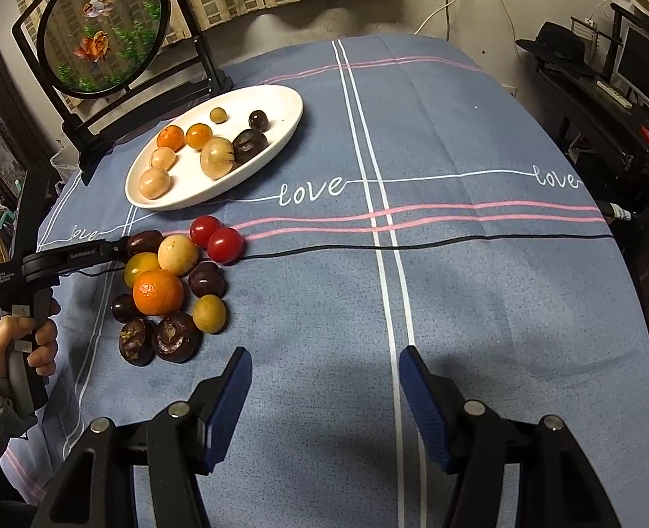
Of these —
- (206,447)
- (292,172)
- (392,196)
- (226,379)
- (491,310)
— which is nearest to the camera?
(206,447)

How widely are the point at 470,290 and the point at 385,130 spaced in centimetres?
19.7

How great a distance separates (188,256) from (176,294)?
4.1 cm

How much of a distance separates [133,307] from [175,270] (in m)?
0.055

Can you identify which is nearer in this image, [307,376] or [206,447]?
[206,447]

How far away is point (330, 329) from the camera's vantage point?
0.191 m

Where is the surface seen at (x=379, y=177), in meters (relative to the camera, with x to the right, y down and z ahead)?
(0.050, -0.079, 0.251)

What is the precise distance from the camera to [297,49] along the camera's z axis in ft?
1.603

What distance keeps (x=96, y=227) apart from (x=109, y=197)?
0.188ft

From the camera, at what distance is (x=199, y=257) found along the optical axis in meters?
0.255

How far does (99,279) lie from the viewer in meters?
0.277

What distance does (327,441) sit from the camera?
5.96 inches

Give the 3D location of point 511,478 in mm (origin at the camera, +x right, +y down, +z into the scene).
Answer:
(114, 129, 110)

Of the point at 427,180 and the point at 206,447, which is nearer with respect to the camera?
the point at 206,447

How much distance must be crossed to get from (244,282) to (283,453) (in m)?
0.135

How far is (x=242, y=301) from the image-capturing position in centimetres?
22.0

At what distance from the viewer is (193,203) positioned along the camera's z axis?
0.886 feet

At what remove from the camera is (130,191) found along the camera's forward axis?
0.300m

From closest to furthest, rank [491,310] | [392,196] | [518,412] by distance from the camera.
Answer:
[518,412] < [491,310] < [392,196]

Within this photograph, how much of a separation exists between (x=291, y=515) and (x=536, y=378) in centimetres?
17.7

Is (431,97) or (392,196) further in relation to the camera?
(431,97)

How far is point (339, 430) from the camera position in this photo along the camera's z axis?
154 mm

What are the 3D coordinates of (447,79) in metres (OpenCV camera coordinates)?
(0.172, -0.265, 0.323)
